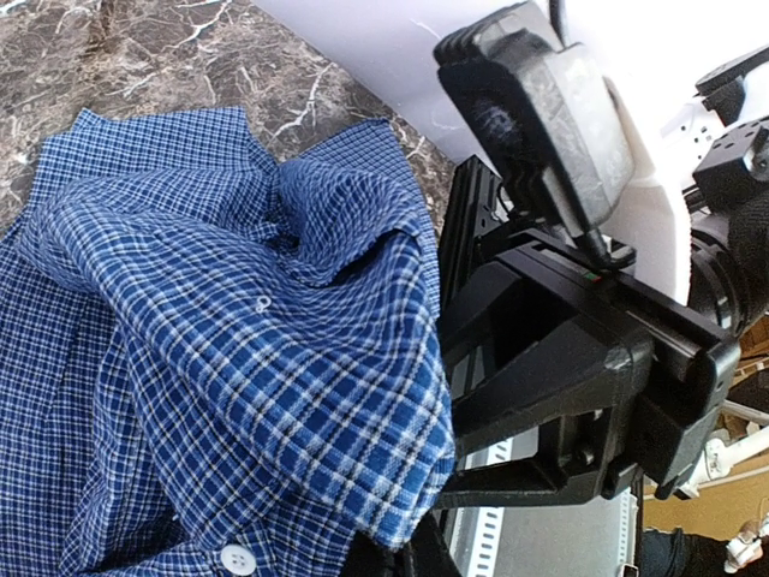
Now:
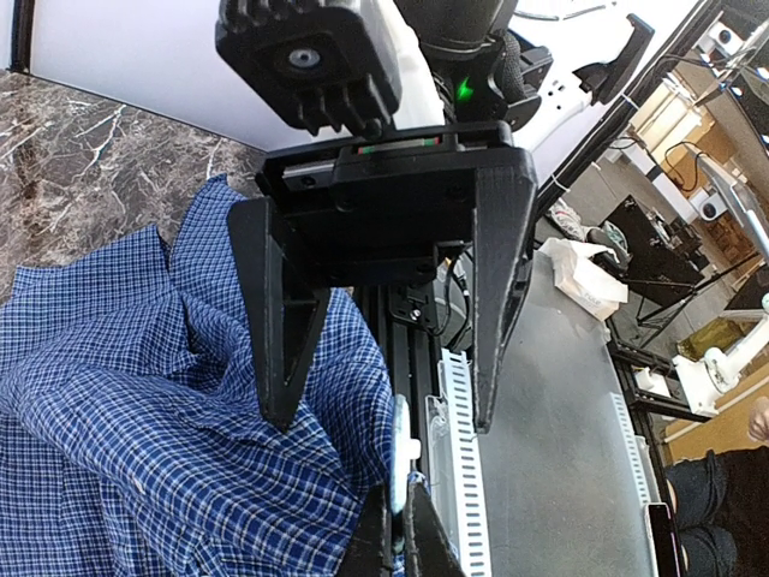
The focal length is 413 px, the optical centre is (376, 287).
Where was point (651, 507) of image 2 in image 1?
[626, 567]
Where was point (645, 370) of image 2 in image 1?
hidden
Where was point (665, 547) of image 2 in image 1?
out of view
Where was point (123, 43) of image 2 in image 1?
out of view
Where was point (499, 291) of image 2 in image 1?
moved
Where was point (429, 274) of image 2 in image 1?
moved
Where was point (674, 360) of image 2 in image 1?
hidden
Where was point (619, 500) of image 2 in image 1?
[603, 554]
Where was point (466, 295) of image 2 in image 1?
hidden
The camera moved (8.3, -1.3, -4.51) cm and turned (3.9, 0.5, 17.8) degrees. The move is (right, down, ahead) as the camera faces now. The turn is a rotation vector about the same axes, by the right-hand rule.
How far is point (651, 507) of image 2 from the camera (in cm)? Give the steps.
Same point in image 1: (626, 567)
Lens distortion: too large to triangulate
Estimated depth ≈ 49.5 cm
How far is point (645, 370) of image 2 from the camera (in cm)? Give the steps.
Same point in image 1: hidden, so can't triangulate
Estimated depth ≈ 71.8 cm
